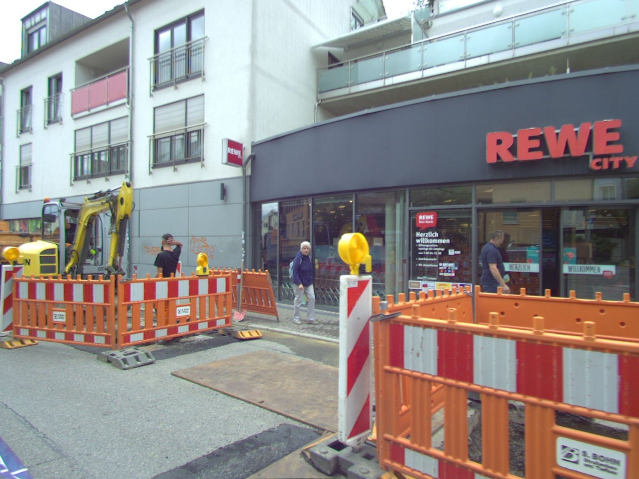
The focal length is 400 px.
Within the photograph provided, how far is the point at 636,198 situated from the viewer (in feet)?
22.3

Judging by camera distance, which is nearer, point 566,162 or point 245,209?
point 566,162

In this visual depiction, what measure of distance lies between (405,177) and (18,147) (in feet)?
68.2

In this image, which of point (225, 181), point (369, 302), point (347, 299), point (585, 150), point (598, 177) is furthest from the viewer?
point (225, 181)

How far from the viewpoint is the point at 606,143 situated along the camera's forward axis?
6.72 meters

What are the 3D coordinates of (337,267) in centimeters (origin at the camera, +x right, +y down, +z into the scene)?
(51, 82, 1196)

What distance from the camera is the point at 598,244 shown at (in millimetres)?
11995

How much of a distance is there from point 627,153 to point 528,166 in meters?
1.38

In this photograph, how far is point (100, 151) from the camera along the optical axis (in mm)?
16019

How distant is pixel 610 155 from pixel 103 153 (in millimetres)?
16713

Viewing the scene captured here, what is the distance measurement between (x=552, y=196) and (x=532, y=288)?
3.92 meters

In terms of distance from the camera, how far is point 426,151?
8139mm

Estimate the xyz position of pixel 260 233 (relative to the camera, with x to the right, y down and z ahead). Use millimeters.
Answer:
(-1817, -181, 12123)

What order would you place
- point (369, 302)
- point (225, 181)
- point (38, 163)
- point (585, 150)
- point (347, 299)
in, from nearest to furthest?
point (585, 150) < point (369, 302) < point (347, 299) < point (225, 181) < point (38, 163)

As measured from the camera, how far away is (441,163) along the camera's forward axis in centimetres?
793

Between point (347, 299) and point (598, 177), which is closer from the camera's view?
point (598, 177)

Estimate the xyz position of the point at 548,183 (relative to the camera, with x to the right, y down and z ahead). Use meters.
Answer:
(4.31, -1.03, 7.73)

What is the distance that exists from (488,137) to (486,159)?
1.30ft

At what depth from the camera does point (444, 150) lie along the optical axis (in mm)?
7938

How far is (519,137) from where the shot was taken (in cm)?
721

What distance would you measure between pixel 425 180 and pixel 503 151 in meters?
1.46

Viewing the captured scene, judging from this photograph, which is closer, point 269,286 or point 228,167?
point 269,286

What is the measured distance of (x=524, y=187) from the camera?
7.87 metres
